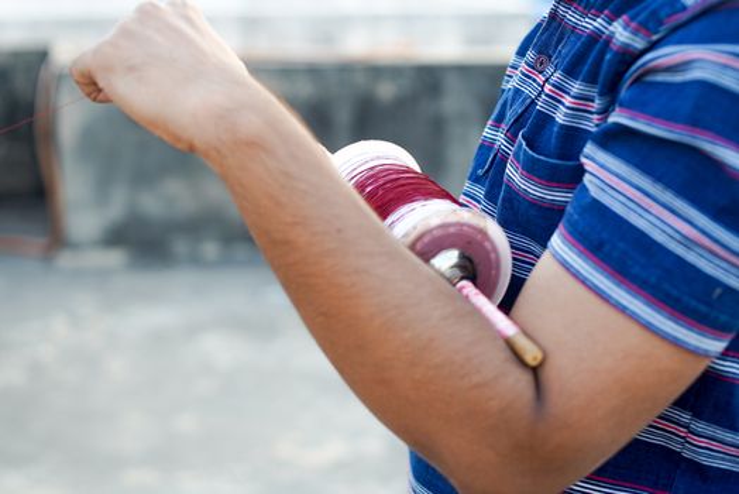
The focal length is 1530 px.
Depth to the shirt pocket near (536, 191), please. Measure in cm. 123.1 cm
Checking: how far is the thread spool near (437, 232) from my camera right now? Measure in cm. 120.5 cm
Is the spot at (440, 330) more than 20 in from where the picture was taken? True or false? true
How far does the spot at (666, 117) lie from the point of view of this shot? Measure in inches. 42.1 in
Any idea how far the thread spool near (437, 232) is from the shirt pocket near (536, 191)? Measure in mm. 90 mm
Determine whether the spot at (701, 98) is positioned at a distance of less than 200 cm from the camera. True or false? true
